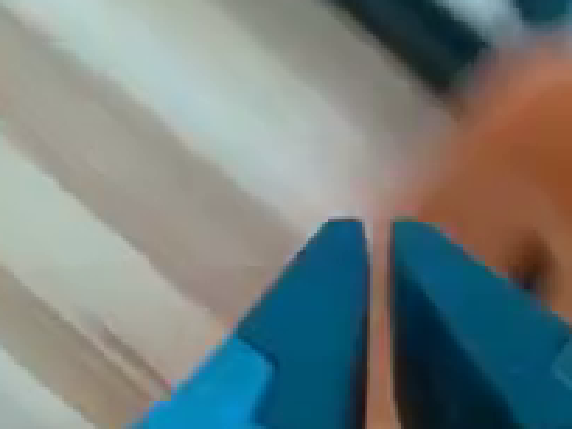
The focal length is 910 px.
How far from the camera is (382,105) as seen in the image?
0.961 ft

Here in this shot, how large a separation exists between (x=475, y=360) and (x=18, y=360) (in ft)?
0.703

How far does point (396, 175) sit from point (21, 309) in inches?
4.74

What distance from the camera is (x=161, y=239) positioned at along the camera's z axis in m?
0.275

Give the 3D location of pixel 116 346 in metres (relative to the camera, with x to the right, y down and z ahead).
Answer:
(-0.049, 0.037, 0.270)

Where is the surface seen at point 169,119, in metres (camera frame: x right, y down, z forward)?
(-0.036, -0.030, 0.280)

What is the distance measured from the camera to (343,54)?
11.52 inches

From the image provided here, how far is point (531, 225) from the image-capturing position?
294 millimetres

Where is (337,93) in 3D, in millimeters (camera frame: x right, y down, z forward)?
(17, -39, 291)

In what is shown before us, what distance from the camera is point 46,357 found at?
0.266 metres

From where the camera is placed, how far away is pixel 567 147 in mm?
282

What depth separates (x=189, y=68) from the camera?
28.3 cm

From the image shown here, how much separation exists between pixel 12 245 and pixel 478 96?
150 mm

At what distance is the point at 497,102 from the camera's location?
27.1 centimetres

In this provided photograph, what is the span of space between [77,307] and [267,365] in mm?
207

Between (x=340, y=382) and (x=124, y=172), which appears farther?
(x=124, y=172)

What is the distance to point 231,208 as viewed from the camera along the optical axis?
0.280 meters

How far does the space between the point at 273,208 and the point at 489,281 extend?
19.7 cm
